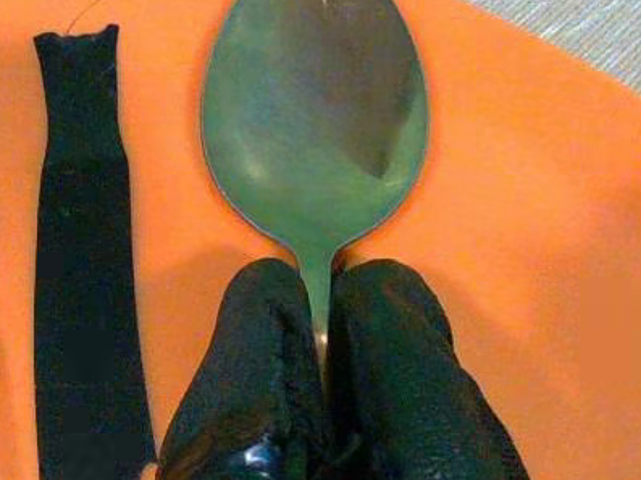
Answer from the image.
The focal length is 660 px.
point 346,36 or point 580,442 farther away = point 346,36
farther of point 75,83 and point 431,464 = point 75,83
point 431,464–point 346,36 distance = 8.5 centimetres
depth to point 171,54 = 12.9 centimetres
Distance (point 75,83, point 125,225) = 3.3 centimetres
point 125,225 distance to camera = 11.4 centimetres
point 288,144 camera range = 11.5 centimetres
